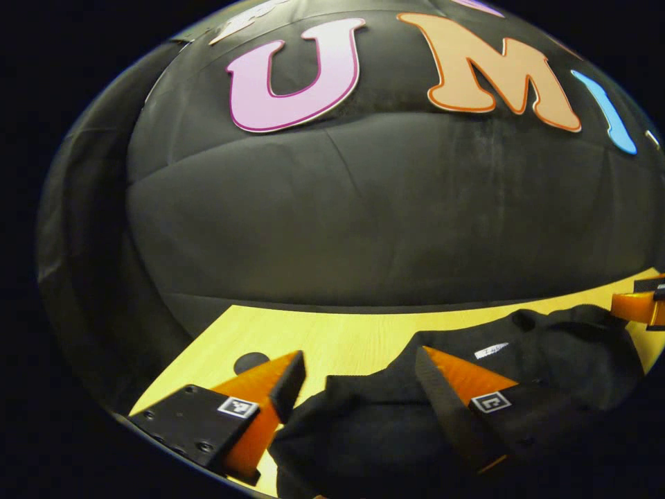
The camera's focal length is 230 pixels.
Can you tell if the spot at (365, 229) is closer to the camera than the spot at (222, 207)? yes
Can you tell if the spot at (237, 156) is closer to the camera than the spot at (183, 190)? yes
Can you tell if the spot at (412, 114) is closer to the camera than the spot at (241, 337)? yes
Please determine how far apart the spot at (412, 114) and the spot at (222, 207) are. 35.0 cm
